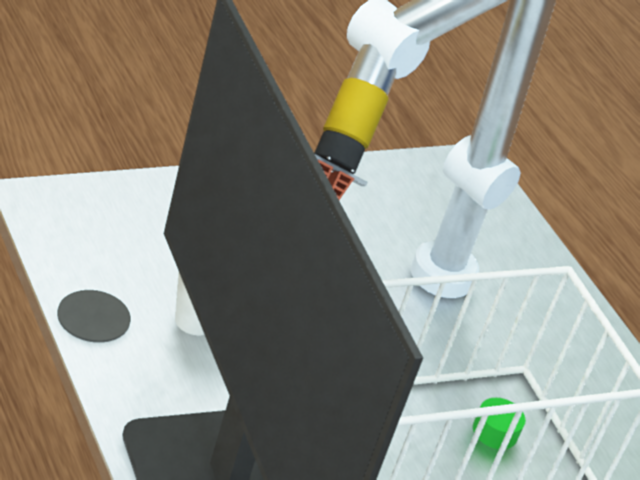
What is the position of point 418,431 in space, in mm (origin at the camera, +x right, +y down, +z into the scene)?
(124, 242, 2010)

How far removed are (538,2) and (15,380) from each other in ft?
5.015

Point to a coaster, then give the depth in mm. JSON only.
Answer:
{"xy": [93, 316], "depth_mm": 2024}

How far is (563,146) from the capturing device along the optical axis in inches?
164.05

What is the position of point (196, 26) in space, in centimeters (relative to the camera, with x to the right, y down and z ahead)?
(-32.5, -56.2, 418.9)

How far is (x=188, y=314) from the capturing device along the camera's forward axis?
2.024 metres

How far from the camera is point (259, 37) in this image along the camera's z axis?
4221mm

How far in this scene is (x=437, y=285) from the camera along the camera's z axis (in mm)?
2212

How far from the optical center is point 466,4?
1919 mm

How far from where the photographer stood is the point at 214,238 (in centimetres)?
179.4

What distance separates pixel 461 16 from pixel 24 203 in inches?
25.97

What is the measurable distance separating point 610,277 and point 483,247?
1507mm

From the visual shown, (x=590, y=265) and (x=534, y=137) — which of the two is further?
(x=534, y=137)

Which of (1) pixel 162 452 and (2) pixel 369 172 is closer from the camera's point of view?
(1) pixel 162 452

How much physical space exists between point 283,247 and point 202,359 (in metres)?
0.446

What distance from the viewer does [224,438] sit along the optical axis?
1.823 meters

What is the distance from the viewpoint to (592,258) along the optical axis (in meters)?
3.817

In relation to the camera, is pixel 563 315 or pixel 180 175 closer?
pixel 180 175
